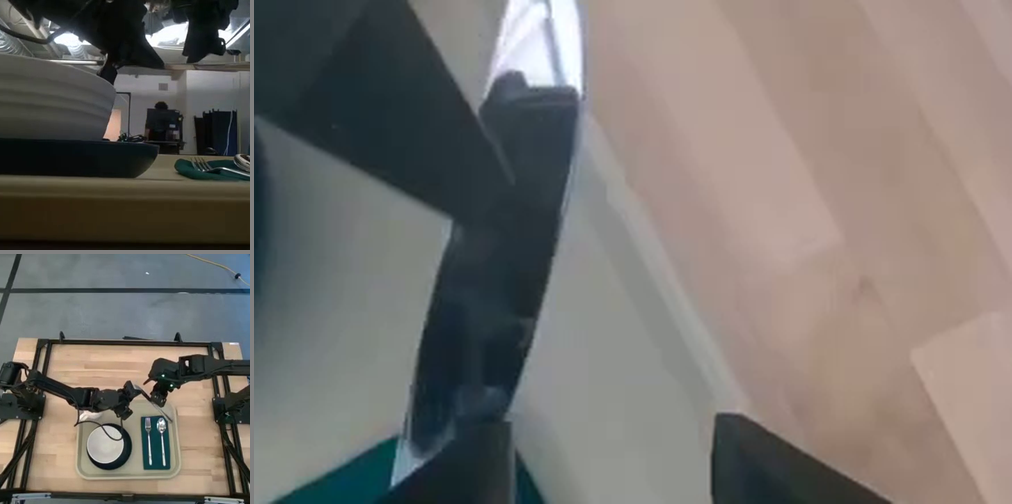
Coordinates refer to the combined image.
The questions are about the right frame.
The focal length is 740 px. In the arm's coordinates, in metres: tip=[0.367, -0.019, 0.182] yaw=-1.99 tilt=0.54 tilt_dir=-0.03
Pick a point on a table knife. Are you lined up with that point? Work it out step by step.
Table knife: at (486, 278)
Where the gripper would land: (680, 432)
Error right in the picture ≈ -0.025 m
Error up in the picture ≈ 0.028 m
Picture right, in the arm's axes = (cos(yaw), sin(yaw)) = (cos(-1.99), sin(-1.99)) = (-0.407, -0.913)
Picture up, in the arm's axes = (-sin(yaw), cos(yaw)) = (0.913, -0.407)
Move = error right × picture right + error up × picture up = -0.025 × (-0.407, -0.913) + 0.028 × (0.913, -0.407) = (0.036, 0.011) m
New position = tip + move = (0.367, -0.019) + (0.036, 0.011) = (0.403, -0.008) m
Distance to move = √(0.036² + 0.011²) = 0.038 m
Lined up (within 0.02 m)? 0.038 ≥ 0.02, so no
